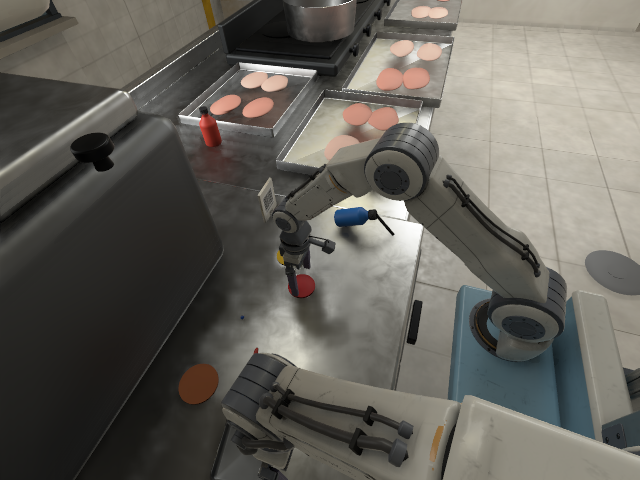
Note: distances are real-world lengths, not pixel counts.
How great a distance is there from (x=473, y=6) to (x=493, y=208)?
3809 mm

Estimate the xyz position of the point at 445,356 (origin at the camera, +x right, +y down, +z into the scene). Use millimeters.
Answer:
(626, 581, 1679)

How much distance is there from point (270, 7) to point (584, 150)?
8.669ft

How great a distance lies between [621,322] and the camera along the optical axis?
5.761 feet

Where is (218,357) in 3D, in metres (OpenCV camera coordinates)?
(-0.247, 0.286, 0.819)

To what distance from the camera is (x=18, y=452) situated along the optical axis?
1.723 feet

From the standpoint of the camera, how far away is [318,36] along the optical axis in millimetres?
1864

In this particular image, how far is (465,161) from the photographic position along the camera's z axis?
2.690 metres

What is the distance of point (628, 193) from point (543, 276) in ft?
8.605

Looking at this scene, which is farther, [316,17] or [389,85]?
[316,17]

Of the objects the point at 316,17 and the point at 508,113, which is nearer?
the point at 316,17

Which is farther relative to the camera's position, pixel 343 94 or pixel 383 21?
pixel 383 21

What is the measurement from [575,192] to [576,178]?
6.80 inches

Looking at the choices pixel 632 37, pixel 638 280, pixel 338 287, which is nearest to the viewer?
pixel 338 287

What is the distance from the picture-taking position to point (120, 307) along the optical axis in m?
0.660

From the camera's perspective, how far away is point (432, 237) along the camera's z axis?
2.187 metres

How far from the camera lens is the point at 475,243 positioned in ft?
1.650

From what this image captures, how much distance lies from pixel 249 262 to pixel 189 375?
0.344 meters

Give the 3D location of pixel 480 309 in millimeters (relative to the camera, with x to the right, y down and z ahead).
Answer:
(325, 141, 681)

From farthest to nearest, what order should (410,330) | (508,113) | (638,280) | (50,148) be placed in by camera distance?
(508,113)
(638,280)
(410,330)
(50,148)

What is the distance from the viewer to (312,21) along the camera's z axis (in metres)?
1.808

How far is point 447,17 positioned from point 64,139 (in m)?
2.658

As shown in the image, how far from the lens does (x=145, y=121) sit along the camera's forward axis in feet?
2.183
